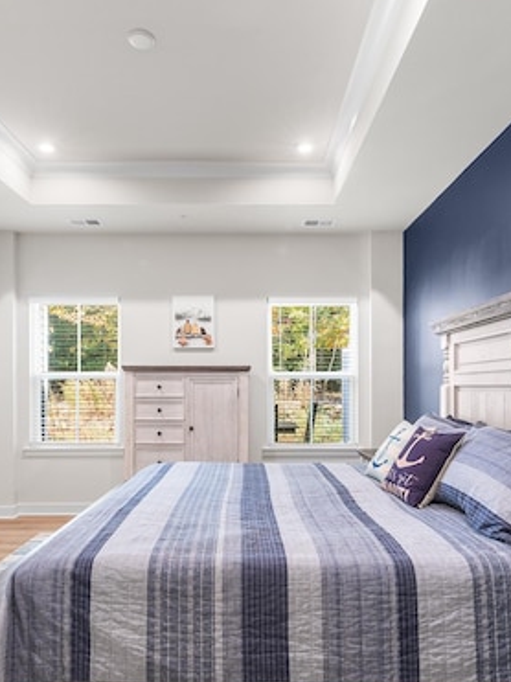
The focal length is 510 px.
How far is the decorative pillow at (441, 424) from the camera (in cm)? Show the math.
Edge pixels: (417, 420), (474, 427)
Real size ≈ 30.5 cm
Size in the image = √((474 − 417)² + (427 − 420)²) = 57 px
Depth = focal length × real size / size in the image = 510 × 30.5 / 57 = 272.9 cm
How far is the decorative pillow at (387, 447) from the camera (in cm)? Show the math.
Edge pixels: (406, 420), (372, 477)
Real size ≈ 34.3 cm
Size in the image = √((406 − 372)² + (477 − 420)²) = 66 px
Depth = focal length × real size / size in the image = 510 × 34.3 / 66 = 265.0 cm
